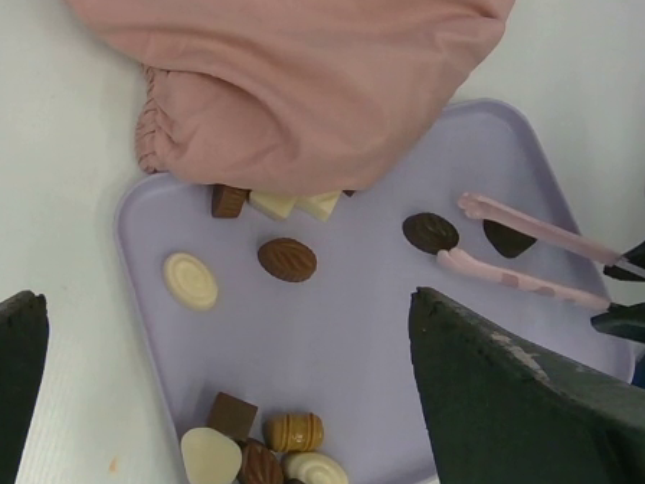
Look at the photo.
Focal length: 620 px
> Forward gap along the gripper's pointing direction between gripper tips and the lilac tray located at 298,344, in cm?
10.1 cm.
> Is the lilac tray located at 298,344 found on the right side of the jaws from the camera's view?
Yep.
